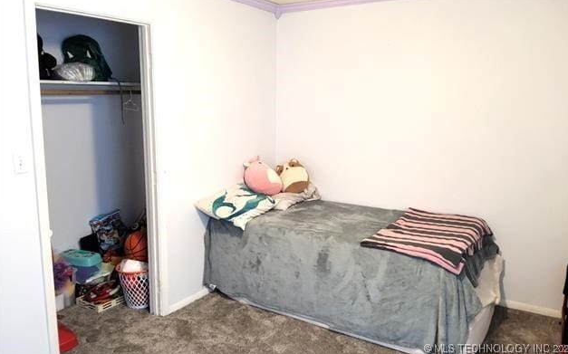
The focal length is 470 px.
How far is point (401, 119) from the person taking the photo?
3482 millimetres

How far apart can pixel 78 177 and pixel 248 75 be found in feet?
4.92

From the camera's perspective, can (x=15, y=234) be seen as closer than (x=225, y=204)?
Yes

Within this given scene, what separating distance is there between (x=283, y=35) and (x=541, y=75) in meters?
2.00

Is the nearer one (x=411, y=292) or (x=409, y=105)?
(x=411, y=292)

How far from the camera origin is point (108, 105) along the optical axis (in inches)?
141

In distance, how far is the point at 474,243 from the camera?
2821 millimetres

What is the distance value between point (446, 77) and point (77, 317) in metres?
3.01

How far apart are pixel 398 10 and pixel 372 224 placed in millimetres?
1566

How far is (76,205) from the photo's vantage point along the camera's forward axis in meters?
3.46

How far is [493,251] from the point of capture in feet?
10.3

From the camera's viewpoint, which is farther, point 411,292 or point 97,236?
point 97,236

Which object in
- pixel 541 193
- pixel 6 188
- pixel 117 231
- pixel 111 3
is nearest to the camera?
pixel 6 188

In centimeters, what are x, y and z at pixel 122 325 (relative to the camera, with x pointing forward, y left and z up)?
(301, 104, -96)

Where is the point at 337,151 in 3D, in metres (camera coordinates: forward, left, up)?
(3.82, -0.44, 0.21)

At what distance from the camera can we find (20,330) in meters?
2.32

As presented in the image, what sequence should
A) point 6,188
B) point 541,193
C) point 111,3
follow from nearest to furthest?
point 6,188, point 111,3, point 541,193

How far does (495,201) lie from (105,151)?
2897 millimetres

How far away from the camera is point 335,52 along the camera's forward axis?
371 cm

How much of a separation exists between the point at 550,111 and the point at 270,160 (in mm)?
2148

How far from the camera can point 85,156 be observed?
11.4 ft

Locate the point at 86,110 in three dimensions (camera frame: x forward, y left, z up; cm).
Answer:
(343, 145, 49)

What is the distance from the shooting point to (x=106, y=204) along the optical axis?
12.1 ft
